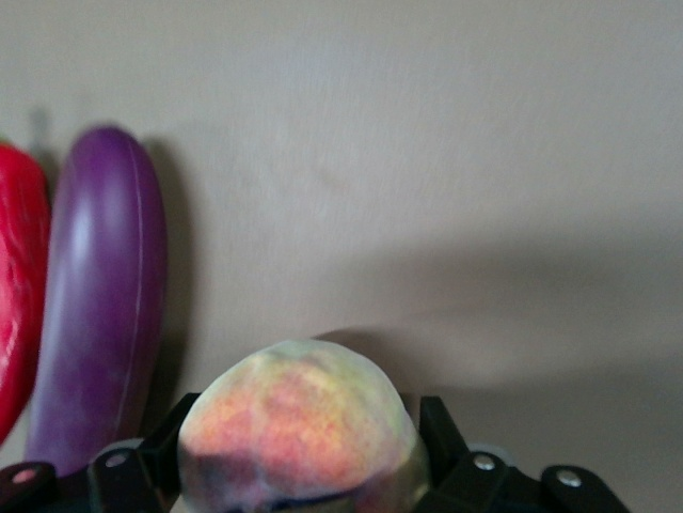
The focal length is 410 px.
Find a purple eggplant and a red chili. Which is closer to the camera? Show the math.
Purple eggplant: at (102, 310), depth: about 14.7 cm
Red chili: at (17, 299), depth: about 17.2 cm
Depths: 14.7 < 17.2
Closer: purple eggplant
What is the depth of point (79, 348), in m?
0.147
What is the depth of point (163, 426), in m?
0.126
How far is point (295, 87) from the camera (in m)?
0.159
